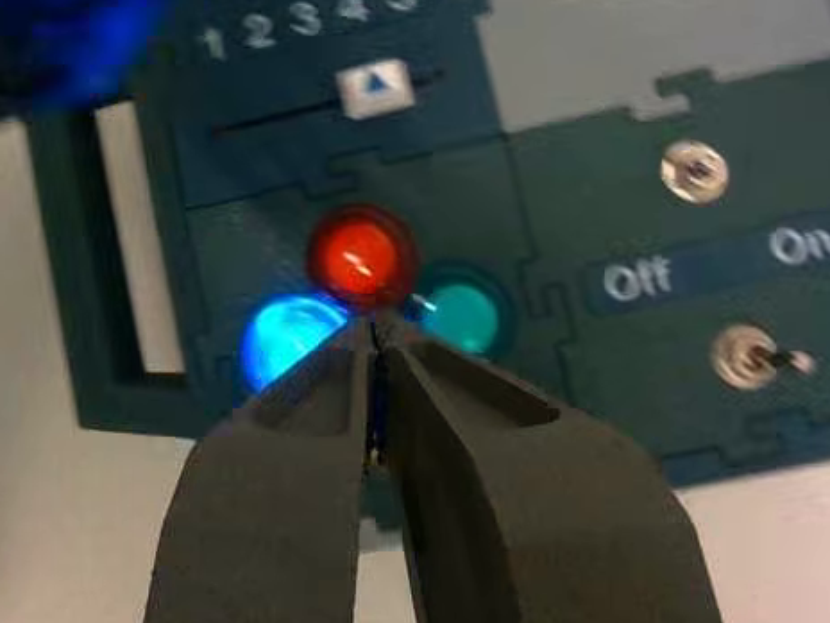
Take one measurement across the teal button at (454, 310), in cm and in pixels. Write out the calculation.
True size ≈ 2.2 cm
Opposite edges: (426, 296), (496, 332)
Apparent size = √((496 - 426)² + (332 - 296)²) = 79 px
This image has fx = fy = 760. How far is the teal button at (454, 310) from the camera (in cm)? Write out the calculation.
Depth = focal length × true size / apparent size = 760 × 2.2 / 79 = 21.2 cm
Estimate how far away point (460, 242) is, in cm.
22.1
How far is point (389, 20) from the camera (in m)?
0.229
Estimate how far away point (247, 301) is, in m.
0.227
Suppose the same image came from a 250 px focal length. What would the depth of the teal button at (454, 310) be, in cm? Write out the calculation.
Depth = focal length × true size / apparent size = 250 × 2.2 / 79 = 7.0 cm
